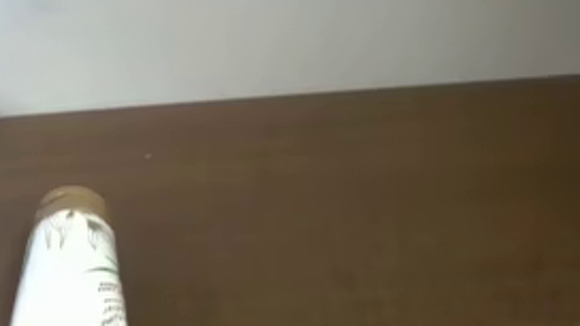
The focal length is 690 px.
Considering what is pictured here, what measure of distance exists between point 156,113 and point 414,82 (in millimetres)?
240

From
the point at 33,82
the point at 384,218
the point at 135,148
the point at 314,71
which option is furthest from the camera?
the point at 314,71

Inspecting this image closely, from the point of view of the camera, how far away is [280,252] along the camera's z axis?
1.392ft

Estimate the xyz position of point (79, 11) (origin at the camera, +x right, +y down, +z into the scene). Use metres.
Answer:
(-0.180, -0.130, 0.575)

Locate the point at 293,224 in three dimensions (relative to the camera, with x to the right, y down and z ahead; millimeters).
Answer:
(0, 40, 451)

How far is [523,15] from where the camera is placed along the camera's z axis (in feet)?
2.156

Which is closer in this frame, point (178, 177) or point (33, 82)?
point (178, 177)

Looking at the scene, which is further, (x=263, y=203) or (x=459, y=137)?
(x=459, y=137)

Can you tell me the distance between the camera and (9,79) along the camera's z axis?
589 mm

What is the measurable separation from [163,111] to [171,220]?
0.183 meters

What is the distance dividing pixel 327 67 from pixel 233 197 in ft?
0.680

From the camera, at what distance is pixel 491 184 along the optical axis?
1.660 ft

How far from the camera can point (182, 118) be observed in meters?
0.598

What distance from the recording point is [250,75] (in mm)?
632

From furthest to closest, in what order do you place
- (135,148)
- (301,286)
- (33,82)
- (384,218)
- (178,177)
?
(33,82) → (135,148) → (178,177) → (384,218) → (301,286)

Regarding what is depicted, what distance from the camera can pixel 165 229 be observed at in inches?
17.51

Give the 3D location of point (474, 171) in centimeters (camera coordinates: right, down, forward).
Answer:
(12.7, 0.6, 52.2)

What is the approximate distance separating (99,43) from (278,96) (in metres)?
0.169

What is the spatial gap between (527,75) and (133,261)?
0.437 meters

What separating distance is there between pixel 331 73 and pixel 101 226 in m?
0.337

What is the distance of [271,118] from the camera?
0.599 meters

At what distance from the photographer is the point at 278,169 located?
520 mm
